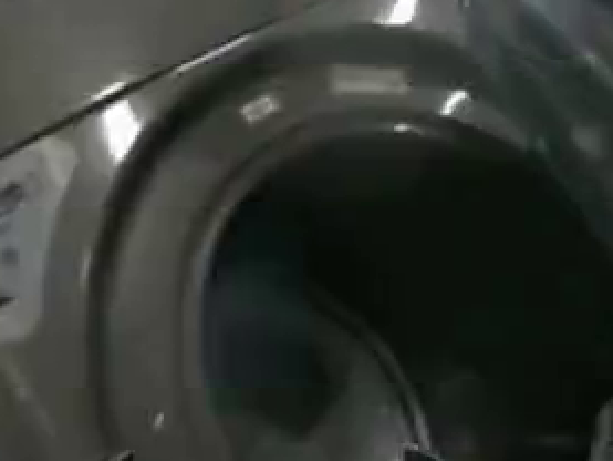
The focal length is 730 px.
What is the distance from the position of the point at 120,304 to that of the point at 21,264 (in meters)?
0.073

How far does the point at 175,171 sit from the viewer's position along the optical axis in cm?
55.4

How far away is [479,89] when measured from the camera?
25.32 inches

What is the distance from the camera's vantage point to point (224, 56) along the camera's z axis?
609mm

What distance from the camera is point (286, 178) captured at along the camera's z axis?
593 mm

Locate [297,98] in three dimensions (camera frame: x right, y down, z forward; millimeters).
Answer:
(-9, -107, 616)

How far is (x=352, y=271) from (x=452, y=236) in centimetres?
9.1

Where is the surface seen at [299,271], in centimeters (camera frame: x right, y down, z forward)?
(-0.7, 3.5, 61.6)

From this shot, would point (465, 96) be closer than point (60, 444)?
No

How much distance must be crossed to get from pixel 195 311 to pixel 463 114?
0.940ft

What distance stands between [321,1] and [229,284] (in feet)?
0.927

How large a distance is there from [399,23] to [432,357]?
0.304m

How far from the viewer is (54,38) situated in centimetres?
56.9

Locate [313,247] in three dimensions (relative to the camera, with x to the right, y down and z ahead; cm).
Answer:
(0.4, 1.5, 61.8)

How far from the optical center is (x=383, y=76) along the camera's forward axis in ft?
2.095

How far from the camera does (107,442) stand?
0.461 metres

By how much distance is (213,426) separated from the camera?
0.493 metres

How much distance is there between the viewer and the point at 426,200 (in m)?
0.641

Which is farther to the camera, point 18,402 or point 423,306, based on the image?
point 423,306

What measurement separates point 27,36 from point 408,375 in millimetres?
424

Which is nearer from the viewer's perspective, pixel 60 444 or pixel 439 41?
pixel 60 444
